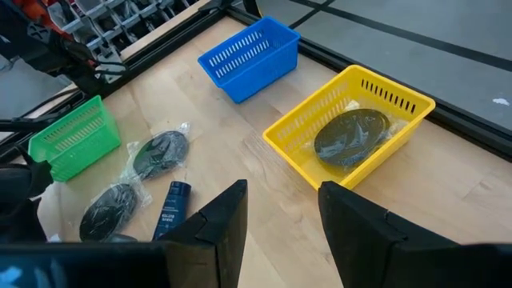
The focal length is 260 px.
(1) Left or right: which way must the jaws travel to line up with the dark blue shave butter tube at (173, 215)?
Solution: left
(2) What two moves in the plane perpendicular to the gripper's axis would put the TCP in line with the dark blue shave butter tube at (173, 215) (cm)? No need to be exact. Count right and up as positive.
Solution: -12, -14
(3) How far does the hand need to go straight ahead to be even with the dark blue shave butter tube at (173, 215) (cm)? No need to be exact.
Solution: 18
